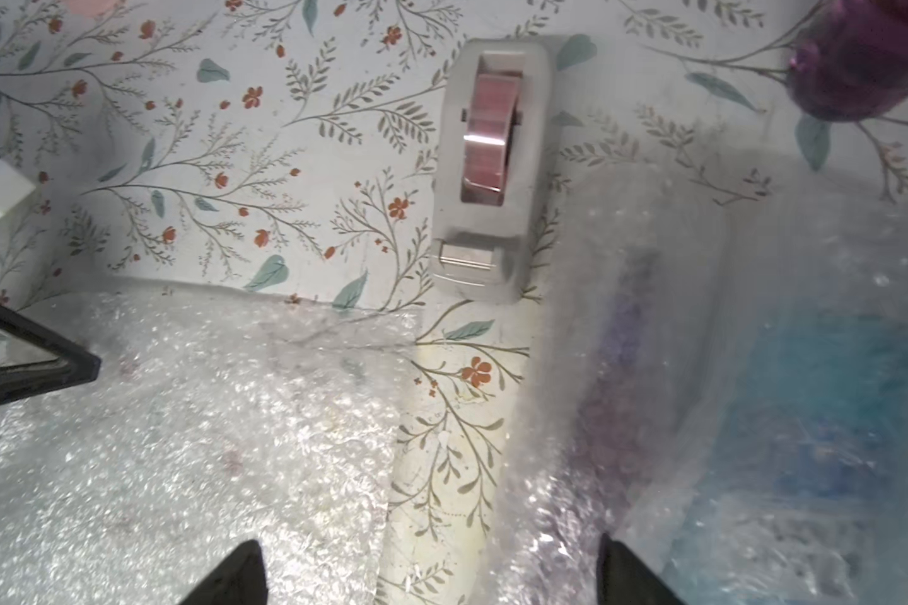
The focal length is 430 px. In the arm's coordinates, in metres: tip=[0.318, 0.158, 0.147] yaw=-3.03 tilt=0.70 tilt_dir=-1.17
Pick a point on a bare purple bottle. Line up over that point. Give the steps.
Bare purple bottle: at (898, 33)
Going straight down, the gripper lands at: (491, 493)
Gap right in the picture ≈ 0.168 m
Gap up in the picture ≈ 0.172 m
Picture right, in the arm's axes = (cos(yaw), sin(yaw)) = (cos(-3.03), sin(-3.03)) = (-0.994, -0.111)
Picture up, in the arm's axes = (-sin(yaw), cos(yaw)) = (0.111, -0.994)
Move = gap right · picture right + gap up · picture up = 0.168 · (-0.994, -0.111) + 0.172 · (0.111, -0.994) = (-0.148, -0.190) m
New position = tip + move = (0.318, 0.158) + (-0.148, -0.190) = (0.170, -0.032) m
Length of the move = √((-0.148)² + (-0.190)²) = 0.241 m
Already lined up (within 0.02 m)? 0.241 ≥ 0.02, so no
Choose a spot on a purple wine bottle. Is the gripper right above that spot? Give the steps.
Purple wine bottle: at (616, 412)
Going straight down, the gripper lands at: (491, 493)
Gap right in the picture ≈ 0.050 m
Gap up in the picture ≈ 0.034 m
Picture right, in the arm's axes = (cos(yaw), sin(yaw)) = (cos(-3.03), sin(-3.03)) = (-0.994, -0.111)
Picture up, in the arm's axes = (-sin(yaw), cos(yaw)) = (0.111, -0.994)
Move = gap right · picture right + gap up · picture up = 0.050 · (-0.994, -0.111) + 0.034 · (0.111, -0.994) = (-0.046, -0.039) m
New position = tip + move = (0.318, 0.158) + (-0.046, -0.039) = (0.272, 0.119) m
Length of the move = √((-0.046)² + (-0.039)²) = 0.060 m
Lined up (within 0.02 m)? 0.060 ≥ 0.02, so no
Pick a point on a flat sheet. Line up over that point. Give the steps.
Flat sheet: at (163, 477)
Going straight down, the gripper lands at: (491, 493)
Gap right in the picture ≈ -0.218 m
Gap up in the picture ≈ -0.005 m (measured in the arm's xy plane; from this camera angle, the point appears above the landing spot)
Picture right, in the arm's axes = (cos(yaw), sin(yaw)) = (cos(-3.03), sin(-3.03)) = (-0.994, -0.111)
Picture up, in the arm's axes = (-sin(yaw), cos(yaw)) = (0.111, -0.994)
Move = gap right · picture right + gap up · picture up = -0.218 · (-0.994, -0.111) + (-0.005) · (0.111, -0.994) = (0.216, 0.029) m
New position = tip + move = (0.318, 0.158) + (0.216, 0.029) = (0.534, 0.187) m
Length of the move = √(0.216² + 0.029²) = 0.218 m
Already lined up (within 0.02 m)? 0.218 ≥ 0.02, so no
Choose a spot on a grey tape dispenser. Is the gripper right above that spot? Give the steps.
Grey tape dispenser: at (494, 169)
Going straight down, the gripper lands at: (491, 493)
Gap right in the picture ≈ 0.006 m
Gap up in the picture ≈ 0.138 m
Picture right, in the arm's axes = (cos(yaw), sin(yaw)) = (cos(-3.03), sin(-3.03)) = (-0.994, -0.111)
Picture up, in the arm's axes = (-sin(yaw), cos(yaw)) = (0.111, -0.994)
Move = gap right · picture right + gap up · picture up = 0.006 · (-0.994, -0.111) + 0.138 · (0.111, -0.994) = (0.009, -0.138) m
New position = tip + move = (0.318, 0.158) + (0.009, -0.138) = (0.327, 0.020) m
Length of the move = √(0.009² + (-0.138)²) = 0.138 m
Lined up (within 0.02 m)? 0.138 ≥ 0.02, so no
